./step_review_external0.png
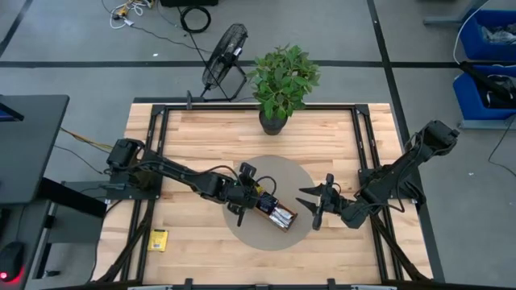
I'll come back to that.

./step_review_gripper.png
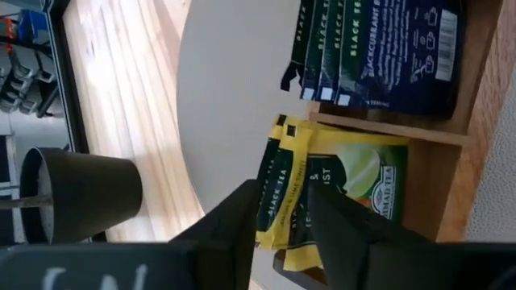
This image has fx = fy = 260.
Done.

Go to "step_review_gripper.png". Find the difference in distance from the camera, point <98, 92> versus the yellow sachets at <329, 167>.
28.1 cm
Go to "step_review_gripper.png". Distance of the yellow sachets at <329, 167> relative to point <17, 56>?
309.3 cm
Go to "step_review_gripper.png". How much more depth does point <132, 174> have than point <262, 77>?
11.1 cm
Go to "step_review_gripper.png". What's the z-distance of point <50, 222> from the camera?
29.4 cm
